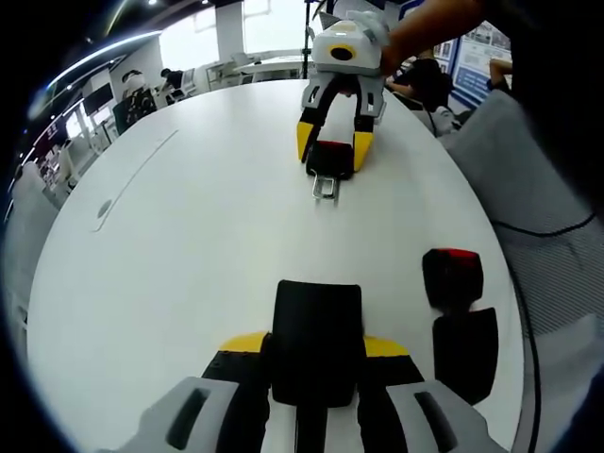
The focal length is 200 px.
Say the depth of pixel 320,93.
7.7 inches or so.
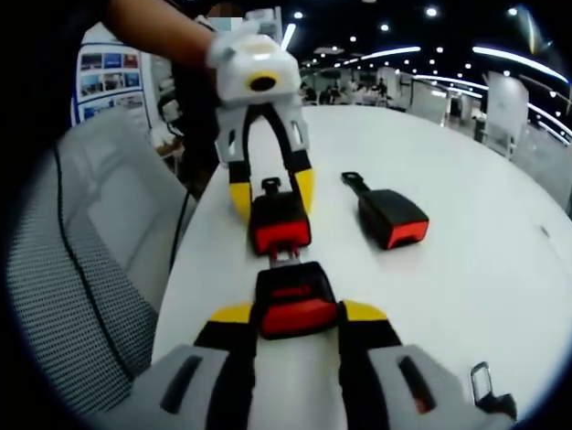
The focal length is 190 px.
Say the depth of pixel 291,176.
7.8 inches or so.
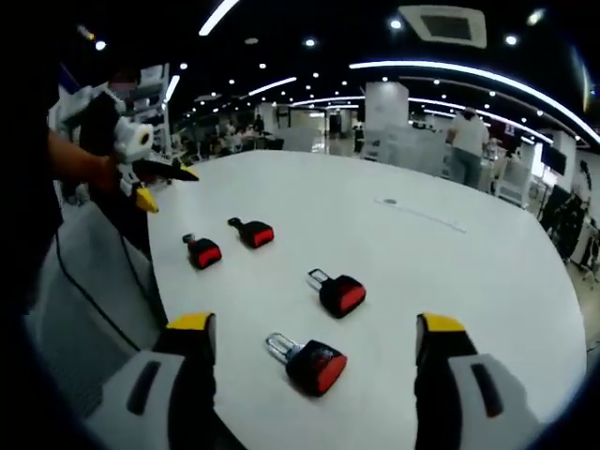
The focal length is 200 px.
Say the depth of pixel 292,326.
8.9 inches or so.
